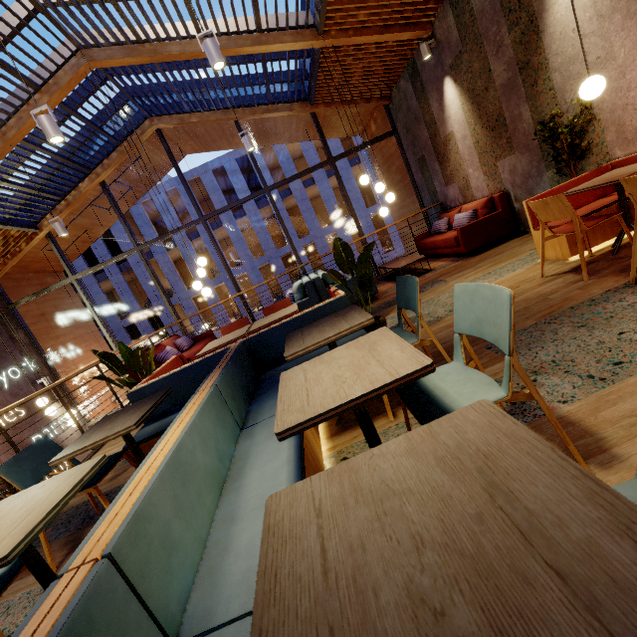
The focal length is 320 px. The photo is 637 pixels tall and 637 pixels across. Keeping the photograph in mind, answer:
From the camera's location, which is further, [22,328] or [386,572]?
[22,328]

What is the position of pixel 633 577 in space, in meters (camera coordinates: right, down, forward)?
(0.40, 0.33, 0.40)

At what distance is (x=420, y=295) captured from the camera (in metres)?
5.06

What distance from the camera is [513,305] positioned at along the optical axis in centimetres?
124

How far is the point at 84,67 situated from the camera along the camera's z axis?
565 centimetres

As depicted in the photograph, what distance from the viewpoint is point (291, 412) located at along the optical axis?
1258 millimetres

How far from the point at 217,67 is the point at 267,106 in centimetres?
559

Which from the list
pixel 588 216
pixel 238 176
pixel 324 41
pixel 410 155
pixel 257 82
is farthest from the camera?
pixel 238 176

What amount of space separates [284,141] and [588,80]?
9995 millimetres

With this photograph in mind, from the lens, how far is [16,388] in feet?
26.9

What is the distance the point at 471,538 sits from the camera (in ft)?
1.73

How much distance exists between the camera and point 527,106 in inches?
189

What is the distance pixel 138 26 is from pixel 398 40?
4.74 meters

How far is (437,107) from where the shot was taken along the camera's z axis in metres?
6.82

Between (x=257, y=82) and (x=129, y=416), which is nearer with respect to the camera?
(x=129, y=416)

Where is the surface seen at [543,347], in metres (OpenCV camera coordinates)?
(1.64, 0.21, 2.31)

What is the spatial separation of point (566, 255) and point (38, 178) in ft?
33.4

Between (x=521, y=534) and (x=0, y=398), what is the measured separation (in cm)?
1093

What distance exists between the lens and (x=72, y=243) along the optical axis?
1058cm

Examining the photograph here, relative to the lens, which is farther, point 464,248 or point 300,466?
point 464,248

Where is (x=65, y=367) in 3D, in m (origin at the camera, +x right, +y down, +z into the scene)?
(-7.90, 1.54, 9.93)

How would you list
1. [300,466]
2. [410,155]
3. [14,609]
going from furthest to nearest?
[410,155] → [14,609] → [300,466]

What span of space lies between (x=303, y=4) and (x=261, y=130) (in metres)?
4.45
